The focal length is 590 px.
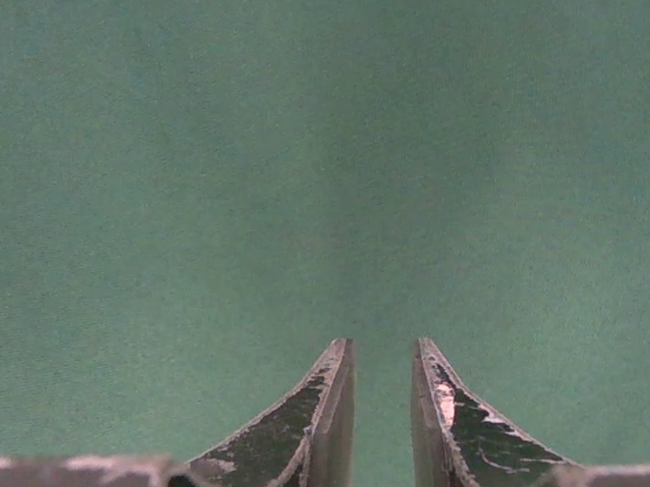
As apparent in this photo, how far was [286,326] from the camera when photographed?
25.4cm

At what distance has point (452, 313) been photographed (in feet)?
0.845

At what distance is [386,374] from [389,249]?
0.056m

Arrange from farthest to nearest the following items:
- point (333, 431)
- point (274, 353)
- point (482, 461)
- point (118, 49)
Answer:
1. point (274, 353)
2. point (118, 49)
3. point (333, 431)
4. point (482, 461)

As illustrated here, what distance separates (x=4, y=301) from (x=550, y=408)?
23.8cm

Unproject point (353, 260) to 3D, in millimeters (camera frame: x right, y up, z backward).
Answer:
(13, -7, -252)

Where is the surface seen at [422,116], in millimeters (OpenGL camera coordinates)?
(40, 52, -244)

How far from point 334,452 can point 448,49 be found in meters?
0.192

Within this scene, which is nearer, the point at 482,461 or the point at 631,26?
the point at 482,461

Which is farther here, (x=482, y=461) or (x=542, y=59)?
(x=542, y=59)

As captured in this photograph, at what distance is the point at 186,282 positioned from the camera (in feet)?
0.815

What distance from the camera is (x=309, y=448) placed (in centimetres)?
7.9

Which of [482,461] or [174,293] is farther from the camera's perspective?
[174,293]

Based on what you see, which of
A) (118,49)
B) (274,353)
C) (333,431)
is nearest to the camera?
(333,431)

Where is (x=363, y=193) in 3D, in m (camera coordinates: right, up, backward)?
(0.016, 0.021, -0.247)

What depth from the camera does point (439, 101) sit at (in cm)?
24.3

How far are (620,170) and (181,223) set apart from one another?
18.9 centimetres

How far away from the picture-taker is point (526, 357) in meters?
0.262

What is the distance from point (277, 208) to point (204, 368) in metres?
0.074

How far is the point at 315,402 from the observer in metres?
0.097

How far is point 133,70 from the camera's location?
0.233 metres

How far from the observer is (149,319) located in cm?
25.0

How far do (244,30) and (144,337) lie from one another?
0.128m
